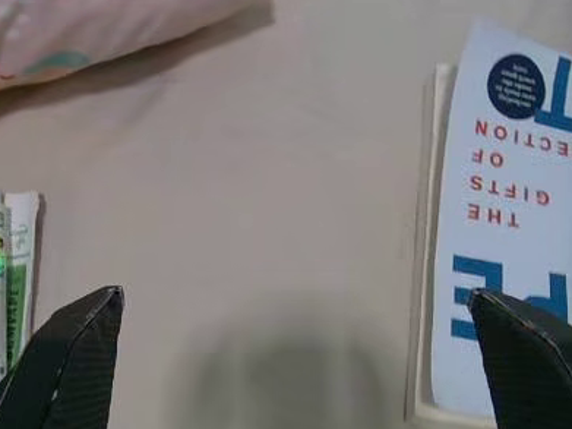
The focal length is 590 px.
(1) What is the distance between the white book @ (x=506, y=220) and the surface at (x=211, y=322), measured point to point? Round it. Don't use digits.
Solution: Sixteen centimetres
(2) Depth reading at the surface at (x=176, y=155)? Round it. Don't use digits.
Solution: Thirty-five centimetres
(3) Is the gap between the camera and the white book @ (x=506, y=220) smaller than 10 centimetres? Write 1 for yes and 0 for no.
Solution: 0
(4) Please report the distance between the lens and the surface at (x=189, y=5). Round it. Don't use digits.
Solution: Thirty-three centimetres
